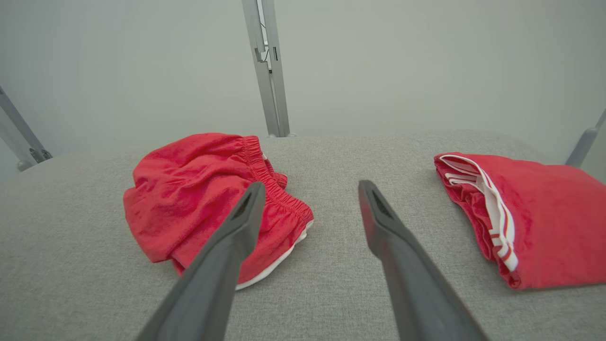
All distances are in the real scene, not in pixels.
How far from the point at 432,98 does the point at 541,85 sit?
29.6cm

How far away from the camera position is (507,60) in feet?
1.968

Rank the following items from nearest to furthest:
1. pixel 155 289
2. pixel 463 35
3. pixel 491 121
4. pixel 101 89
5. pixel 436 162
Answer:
pixel 155 289
pixel 436 162
pixel 463 35
pixel 491 121
pixel 101 89

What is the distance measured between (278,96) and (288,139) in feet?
0.982

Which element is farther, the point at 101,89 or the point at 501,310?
the point at 101,89

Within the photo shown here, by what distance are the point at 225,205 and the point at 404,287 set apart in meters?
0.175

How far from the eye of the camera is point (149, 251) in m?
0.196

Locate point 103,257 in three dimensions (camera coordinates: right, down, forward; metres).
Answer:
(-0.220, 0.097, 0.249)

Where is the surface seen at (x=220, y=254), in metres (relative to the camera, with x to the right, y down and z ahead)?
(-0.025, 0.026, 0.071)

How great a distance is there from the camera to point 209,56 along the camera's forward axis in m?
0.672

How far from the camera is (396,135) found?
0.453 meters

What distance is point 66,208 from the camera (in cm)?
32.8

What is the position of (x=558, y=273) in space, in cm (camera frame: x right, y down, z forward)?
(21.1, 8.6, 17.9)

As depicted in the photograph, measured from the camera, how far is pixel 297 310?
0.193 meters

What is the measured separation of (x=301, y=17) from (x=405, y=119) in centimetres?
42.0

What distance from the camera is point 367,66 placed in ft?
2.123

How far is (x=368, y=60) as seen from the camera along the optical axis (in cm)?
63.9

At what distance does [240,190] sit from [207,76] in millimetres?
626

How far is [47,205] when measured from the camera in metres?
0.339

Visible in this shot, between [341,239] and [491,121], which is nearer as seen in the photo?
[341,239]

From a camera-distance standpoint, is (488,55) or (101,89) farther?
(101,89)

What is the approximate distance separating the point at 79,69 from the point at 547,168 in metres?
1.173

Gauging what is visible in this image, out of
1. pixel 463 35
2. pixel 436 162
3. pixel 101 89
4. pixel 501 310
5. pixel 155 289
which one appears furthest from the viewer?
pixel 101 89
